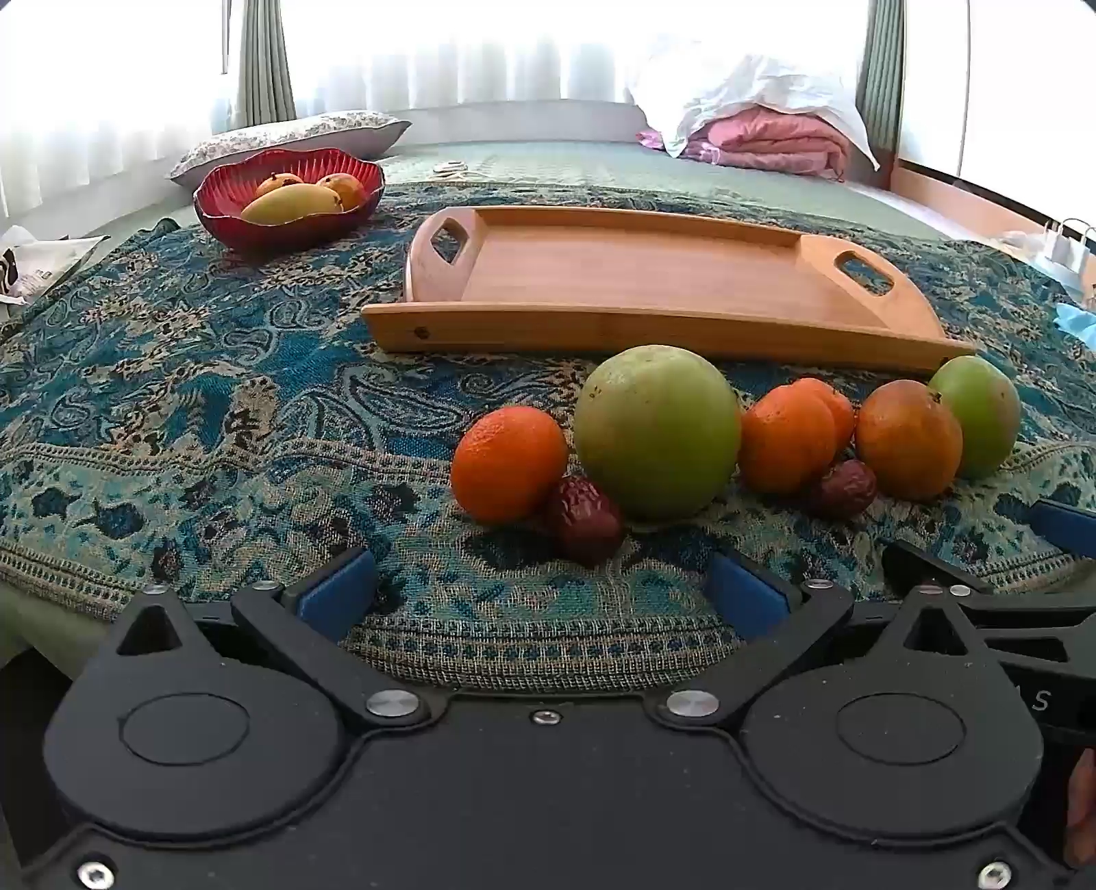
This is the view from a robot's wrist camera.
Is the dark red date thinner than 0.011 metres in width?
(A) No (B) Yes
(A) No
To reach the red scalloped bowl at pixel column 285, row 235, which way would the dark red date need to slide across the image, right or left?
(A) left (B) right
(A) left
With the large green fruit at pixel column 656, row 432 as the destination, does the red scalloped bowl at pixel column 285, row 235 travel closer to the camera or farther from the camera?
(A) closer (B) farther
(A) closer
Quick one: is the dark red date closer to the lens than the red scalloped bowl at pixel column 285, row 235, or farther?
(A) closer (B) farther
(A) closer
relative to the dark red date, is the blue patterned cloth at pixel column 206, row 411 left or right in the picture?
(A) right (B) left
(B) left
